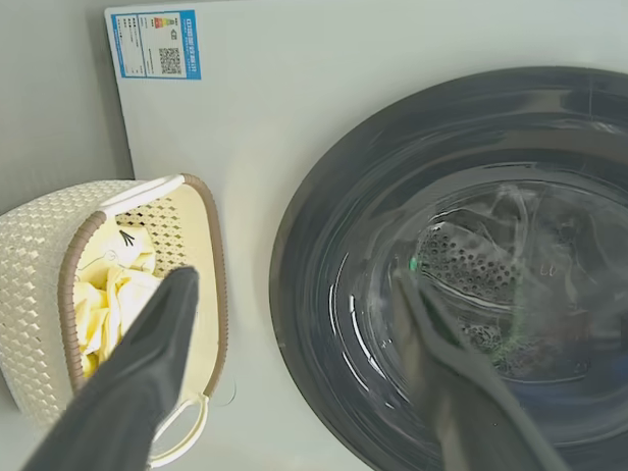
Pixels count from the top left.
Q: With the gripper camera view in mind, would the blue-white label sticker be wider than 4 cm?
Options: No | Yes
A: Yes
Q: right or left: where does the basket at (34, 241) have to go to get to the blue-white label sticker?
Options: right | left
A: right
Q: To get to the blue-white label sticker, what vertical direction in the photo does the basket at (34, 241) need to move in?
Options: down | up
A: up
